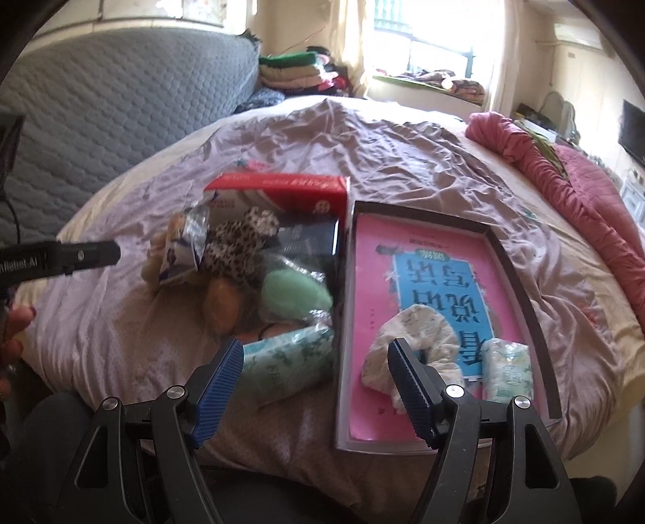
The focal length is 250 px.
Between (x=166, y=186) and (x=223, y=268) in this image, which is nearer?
(x=223, y=268)

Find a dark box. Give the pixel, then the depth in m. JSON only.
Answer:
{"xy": [311, 240], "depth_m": 0.231}

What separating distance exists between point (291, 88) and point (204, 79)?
33.79 inches

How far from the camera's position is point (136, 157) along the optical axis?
0.561 meters

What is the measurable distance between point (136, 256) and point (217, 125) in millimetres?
813

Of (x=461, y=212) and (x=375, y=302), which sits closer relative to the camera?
(x=375, y=302)

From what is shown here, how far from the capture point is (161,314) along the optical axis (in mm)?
225

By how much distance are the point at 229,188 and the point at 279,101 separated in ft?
4.467

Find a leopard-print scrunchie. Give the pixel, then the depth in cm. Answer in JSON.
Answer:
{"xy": [238, 242], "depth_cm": 21.3}

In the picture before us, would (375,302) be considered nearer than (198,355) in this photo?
No

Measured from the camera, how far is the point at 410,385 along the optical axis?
0.274ft

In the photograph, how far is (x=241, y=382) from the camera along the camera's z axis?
0.498ft

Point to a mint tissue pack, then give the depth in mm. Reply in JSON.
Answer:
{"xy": [290, 363], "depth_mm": 162}

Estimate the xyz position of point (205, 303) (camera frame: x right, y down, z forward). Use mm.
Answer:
(-105, 26, 215)

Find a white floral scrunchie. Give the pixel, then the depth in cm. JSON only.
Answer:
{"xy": [415, 335], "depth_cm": 19.5}

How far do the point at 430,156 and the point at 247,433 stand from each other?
0.734m

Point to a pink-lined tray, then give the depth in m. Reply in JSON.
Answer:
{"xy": [500, 302], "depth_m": 0.251}

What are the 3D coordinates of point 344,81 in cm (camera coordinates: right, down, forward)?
(26.8, -194.0, 191.5)

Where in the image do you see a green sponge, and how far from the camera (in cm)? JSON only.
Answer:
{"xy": [294, 294], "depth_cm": 19.6}

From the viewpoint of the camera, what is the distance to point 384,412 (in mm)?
171

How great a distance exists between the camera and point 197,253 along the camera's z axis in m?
0.211

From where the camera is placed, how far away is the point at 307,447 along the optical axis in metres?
0.152

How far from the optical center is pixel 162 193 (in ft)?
1.336
